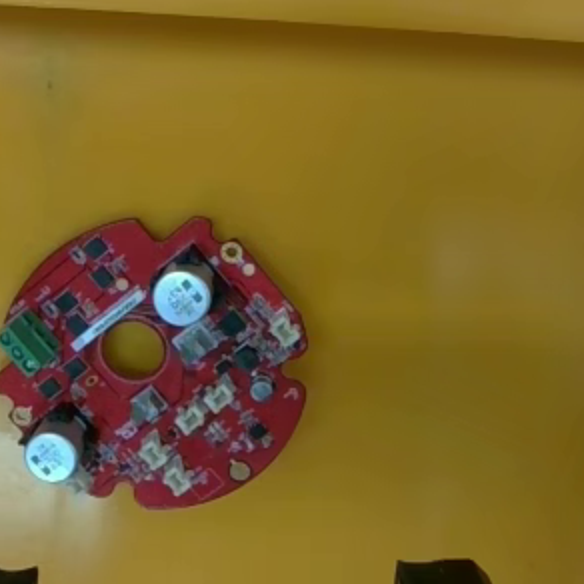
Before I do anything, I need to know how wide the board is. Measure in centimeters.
8.3 centimeters.
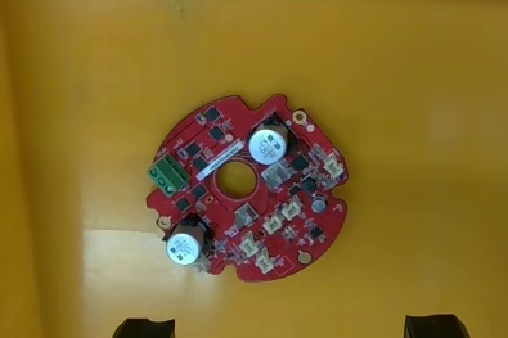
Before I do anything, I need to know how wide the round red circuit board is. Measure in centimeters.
8.2 centimeters.
